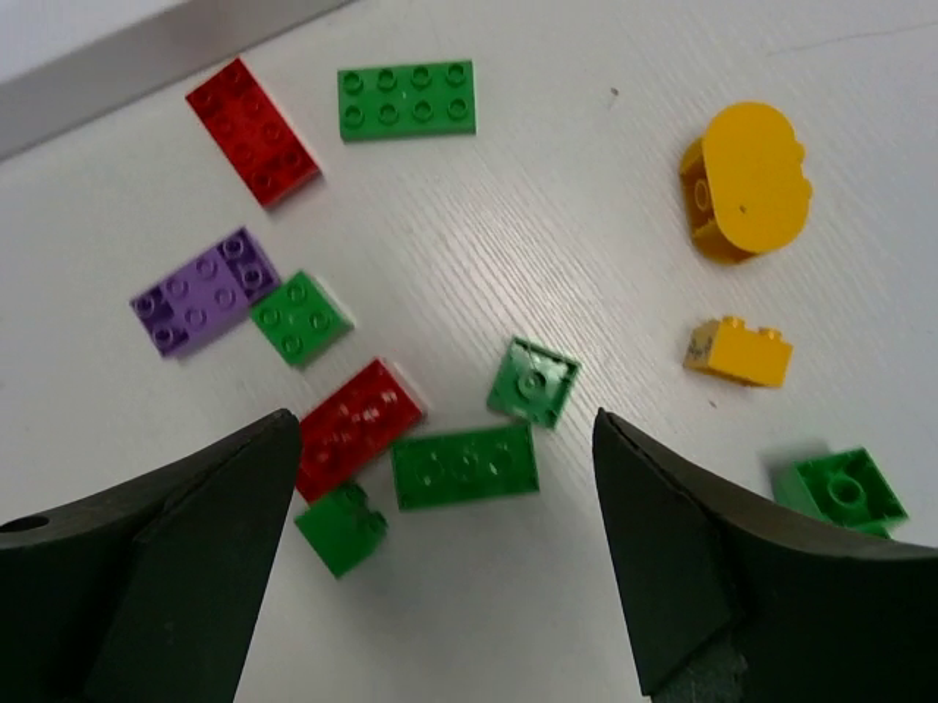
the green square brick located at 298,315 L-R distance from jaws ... Left by 2.8 inches.
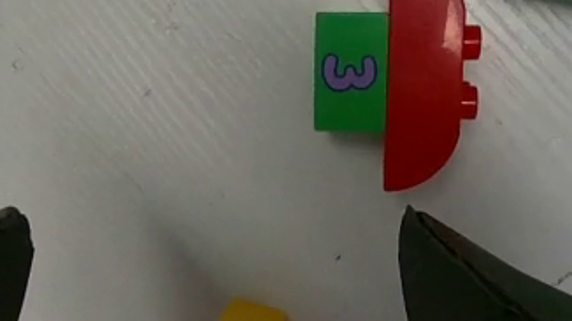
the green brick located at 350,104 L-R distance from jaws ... Right by 1.4 inches.
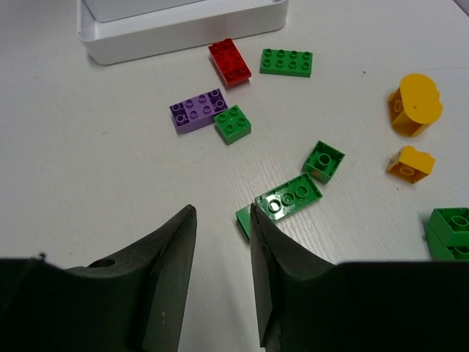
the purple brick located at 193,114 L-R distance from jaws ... Left by 1.7 inches.
